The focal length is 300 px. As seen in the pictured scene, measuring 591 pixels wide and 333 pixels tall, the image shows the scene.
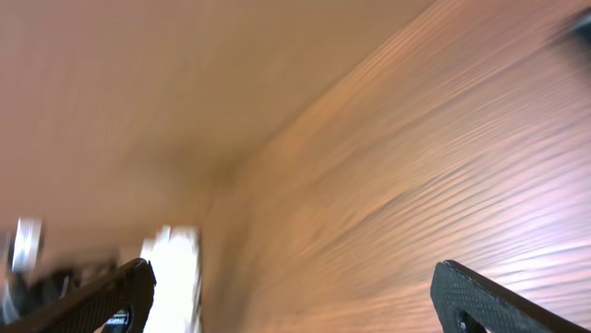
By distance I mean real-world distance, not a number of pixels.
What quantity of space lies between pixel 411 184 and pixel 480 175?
0.086m

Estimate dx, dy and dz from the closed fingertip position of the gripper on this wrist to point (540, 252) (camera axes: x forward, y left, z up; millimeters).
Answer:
(208, -253, -55)

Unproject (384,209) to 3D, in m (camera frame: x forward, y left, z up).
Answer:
(0.437, -0.134, -0.065)

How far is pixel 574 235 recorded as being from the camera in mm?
288

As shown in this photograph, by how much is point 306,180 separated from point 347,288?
0.662 feet

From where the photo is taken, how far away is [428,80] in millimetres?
435

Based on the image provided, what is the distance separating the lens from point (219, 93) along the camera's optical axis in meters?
0.537

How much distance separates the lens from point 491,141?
1.173 ft

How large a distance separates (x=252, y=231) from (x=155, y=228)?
0.531m

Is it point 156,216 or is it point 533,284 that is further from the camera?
point 156,216

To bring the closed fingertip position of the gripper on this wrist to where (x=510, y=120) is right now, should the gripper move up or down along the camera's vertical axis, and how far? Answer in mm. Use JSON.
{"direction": "up", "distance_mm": 87}

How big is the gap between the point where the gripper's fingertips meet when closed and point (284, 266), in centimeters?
48.2

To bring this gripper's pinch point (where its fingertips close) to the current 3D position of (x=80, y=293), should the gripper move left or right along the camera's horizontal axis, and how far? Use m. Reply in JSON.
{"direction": "left", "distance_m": 0.049}

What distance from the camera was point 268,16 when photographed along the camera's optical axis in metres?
0.427

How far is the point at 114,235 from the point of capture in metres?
0.988

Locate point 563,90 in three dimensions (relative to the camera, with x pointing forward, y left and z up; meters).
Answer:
(0.320, -0.292, 0.081)

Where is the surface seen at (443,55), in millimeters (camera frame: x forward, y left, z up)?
(428, -217, 157)

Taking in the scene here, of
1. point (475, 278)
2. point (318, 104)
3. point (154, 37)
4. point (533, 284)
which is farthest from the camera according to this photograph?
point (318, 104)

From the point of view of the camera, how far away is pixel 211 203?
2.615ft

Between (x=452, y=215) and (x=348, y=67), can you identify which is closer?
(x=452, y=215)

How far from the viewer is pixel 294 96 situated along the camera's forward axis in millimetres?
588

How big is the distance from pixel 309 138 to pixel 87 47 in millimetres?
378

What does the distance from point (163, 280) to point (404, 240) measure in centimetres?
64.1

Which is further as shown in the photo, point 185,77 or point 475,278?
point 185,77

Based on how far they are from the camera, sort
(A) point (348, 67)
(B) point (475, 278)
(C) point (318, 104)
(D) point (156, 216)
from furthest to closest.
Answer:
(D) point (156, 216)
(C) point (318, 104)
(A) point (348, 67)
(B) point (475, 278)

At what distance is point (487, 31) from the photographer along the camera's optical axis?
391mm

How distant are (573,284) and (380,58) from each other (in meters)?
0.387
